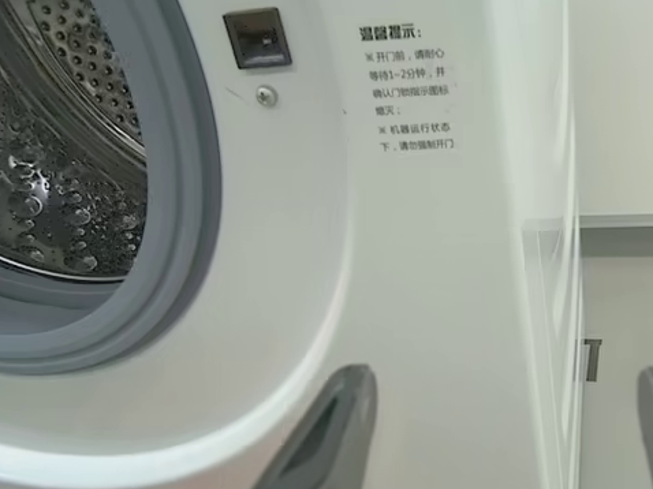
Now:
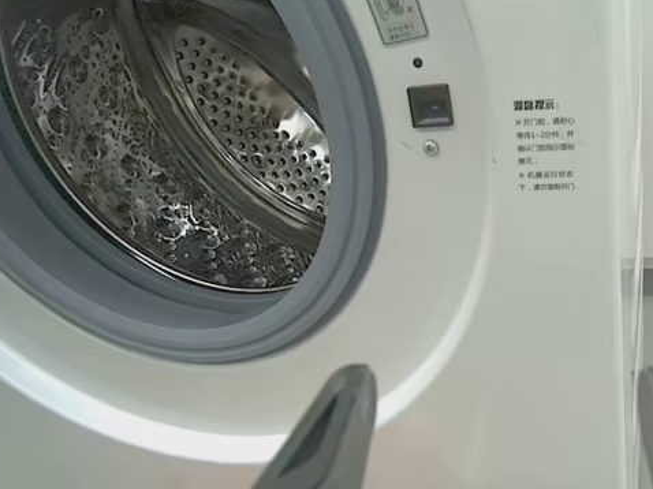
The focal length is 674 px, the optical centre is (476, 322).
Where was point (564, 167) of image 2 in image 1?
[437, 118]
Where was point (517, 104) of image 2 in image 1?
[365, 32]
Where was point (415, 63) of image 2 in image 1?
out of view
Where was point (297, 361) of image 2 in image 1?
[150, 366]
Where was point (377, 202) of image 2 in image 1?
[211, 171]
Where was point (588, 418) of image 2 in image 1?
[497, 428]
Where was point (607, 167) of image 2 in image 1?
[492, 116]
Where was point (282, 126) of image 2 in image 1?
hidden
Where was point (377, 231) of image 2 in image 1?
[217, 207]
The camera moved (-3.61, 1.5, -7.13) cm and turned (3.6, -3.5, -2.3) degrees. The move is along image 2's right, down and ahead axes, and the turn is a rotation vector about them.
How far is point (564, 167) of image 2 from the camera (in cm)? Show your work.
Same point in image 1: (437, 118)
Lens distortion: small
Corrected for the turn = (437, 118) rotated by (-3.6, 3.5, 2.3) degrees = (486, 163)
Disparity in x = 486 - 564 = -78 px
Pixels from centre = 486 - 476 = 10 px
Depth = (focal length * move right - pixels from centre * move ahead) / disparity = (674 * (-3.61) - 10 * (-7.13)) / (-78) = (-2433.14 - (-71.3)) / (-78) = -2361.84 / (-78) = 30.3 cm
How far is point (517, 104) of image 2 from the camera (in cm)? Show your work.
Same point in image 1: (365, 32)
Lens distortion: small
Corrected for the turn = (365, 32) rotated by (-3.6, 3.5, 2.3) degrees = (420, 80)
Disparity in x = 420 - 517 = -97 px
Pixels from centre = 420 - 476 = -56 px
Depth = (focal length * move right - pixels from centre * move ahead) / disparity = (674 * (-3.61) - (-56) * (-7.13)) / (-97) = (-2433.14 - 399.28) / (-97) = -2832.42 / (-97) = 29.2 cm
